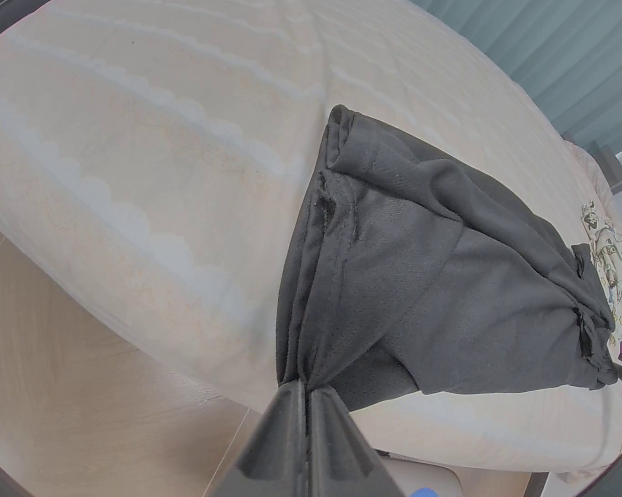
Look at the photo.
From the look of it, the spot at pixel (435, 247) is 129 mm from the camera.
Relative to the camera, the spot at pixel (272, 131) sits at a depth of 146 mm.
As the crow flies, the spot at pixel (255, 189) to the spot at pixel (296, 111) is 80 mm.
Seen from the camera, the spot at pixel (255, 189) lies at a depth of 126 mm.
In this image, the depth of the spot at pixel (183, 189) is roughly 113 mm.
